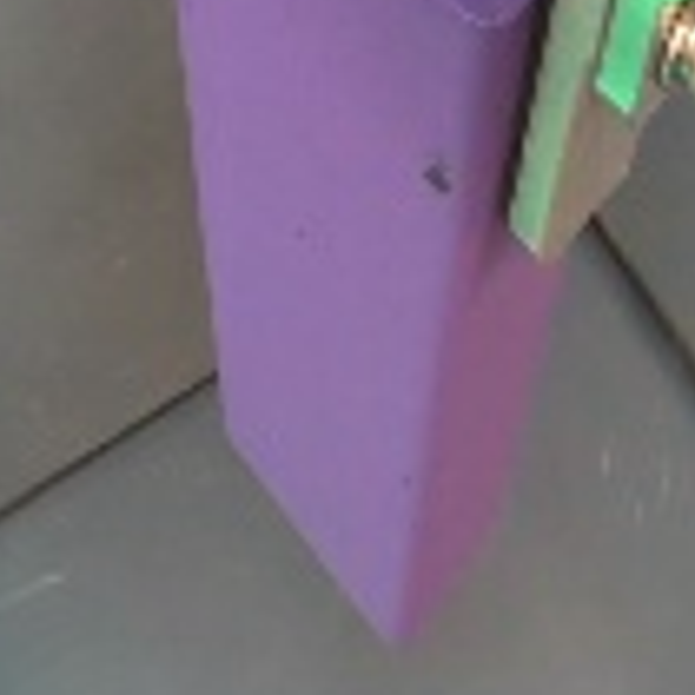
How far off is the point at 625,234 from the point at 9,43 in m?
0.277

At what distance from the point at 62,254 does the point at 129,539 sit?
0.298ft

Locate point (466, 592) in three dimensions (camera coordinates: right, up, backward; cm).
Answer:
(4.7, -7.3, -42.4)

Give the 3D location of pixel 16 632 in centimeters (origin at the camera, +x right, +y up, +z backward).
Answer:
(-13.0, -8.3, -41.0)

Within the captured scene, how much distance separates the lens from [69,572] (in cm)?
42.0

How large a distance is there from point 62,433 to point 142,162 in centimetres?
9.0

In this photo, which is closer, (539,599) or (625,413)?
(539,599)

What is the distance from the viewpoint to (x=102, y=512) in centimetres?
43.1

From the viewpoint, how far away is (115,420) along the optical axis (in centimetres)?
43.6

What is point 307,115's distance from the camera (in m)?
0.160

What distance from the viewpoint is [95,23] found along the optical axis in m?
0.402

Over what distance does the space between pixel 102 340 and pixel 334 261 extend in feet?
0.862

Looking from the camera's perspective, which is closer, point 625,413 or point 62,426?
point 62,426

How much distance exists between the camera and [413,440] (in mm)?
196

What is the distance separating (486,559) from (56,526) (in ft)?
0.577

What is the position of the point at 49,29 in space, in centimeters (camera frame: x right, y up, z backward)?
(-11.6, 9.3, -39.6)

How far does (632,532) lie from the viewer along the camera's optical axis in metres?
0.437

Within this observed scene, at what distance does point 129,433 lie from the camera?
44.5 centimetres

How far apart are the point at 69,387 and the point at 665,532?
249mm

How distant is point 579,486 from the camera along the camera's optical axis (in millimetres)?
444
